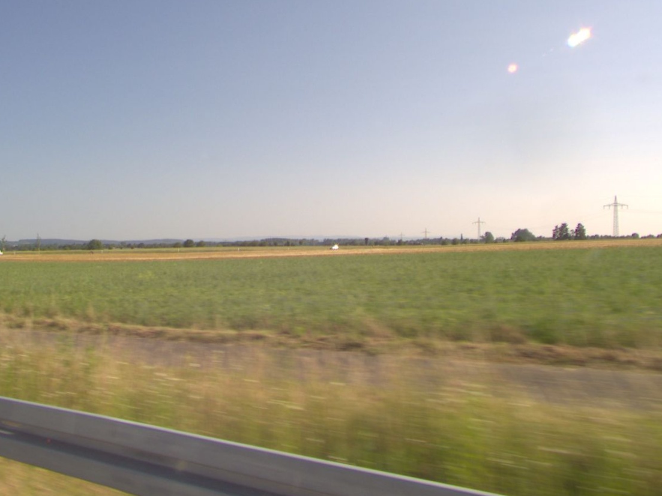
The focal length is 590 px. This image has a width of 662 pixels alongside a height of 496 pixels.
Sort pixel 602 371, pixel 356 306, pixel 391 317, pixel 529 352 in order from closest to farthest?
pixel 602 371, pixel 529 352, pixel 391 317, pixel 356 306

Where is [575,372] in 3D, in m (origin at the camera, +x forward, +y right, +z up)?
(7.94, 3.11, -1.55)

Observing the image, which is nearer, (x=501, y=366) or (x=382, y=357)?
(x=501, y=366)

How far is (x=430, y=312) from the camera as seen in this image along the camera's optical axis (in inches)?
437

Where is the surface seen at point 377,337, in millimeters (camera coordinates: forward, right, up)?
(10137, 769, -1468)

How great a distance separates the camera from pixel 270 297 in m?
16.2

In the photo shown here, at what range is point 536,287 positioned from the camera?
1680cm

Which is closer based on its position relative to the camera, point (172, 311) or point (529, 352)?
point (529, 352)

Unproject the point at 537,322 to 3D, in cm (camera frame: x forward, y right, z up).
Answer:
(977, 324, -115)

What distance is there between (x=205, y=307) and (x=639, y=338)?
893cm

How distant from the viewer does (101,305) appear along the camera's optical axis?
16.0m

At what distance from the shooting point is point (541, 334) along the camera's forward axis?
9.49 m

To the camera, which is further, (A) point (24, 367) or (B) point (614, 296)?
(B) point (614, 296)

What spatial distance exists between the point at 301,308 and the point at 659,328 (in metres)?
6.63

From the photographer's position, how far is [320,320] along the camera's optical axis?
11.2 m

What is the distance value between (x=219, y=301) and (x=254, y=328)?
445cm

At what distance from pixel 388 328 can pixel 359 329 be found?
0.52 meters

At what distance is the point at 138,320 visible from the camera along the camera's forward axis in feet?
43.3

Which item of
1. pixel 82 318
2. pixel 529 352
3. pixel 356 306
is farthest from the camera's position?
pixel 82 318

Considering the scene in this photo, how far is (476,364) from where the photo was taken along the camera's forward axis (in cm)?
855

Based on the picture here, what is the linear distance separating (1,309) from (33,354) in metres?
10.2

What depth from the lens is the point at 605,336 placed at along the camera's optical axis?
9.01 meters

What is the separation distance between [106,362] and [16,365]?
3.26ft
